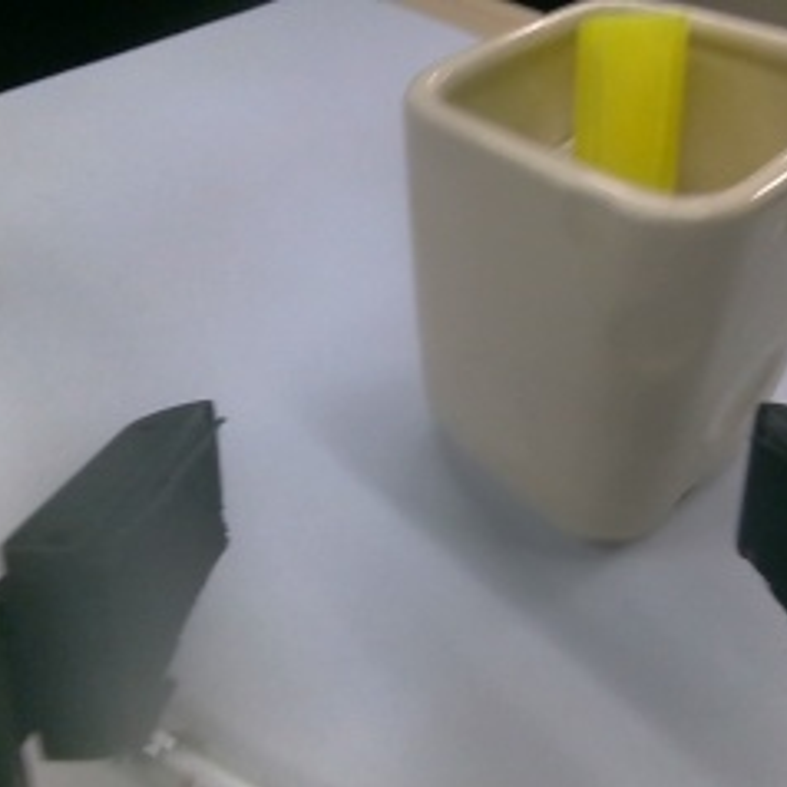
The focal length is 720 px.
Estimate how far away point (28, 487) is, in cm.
21.9
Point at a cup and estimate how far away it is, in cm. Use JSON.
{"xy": [623, 282], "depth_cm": 12.6}
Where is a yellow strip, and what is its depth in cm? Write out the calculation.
Location: (629, 90)
Endpoints: (573, 99), (682, 104)
Size in pixels = √((682 − 573)² + (104 − 99)²) = 109 px
True size ≈ 2.6 cm
Distance from the camera = focal length × true size / size in pixels = 720 × 2.6 / 109 = 17.2 cm
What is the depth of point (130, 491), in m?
0.07
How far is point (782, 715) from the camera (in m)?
0.16
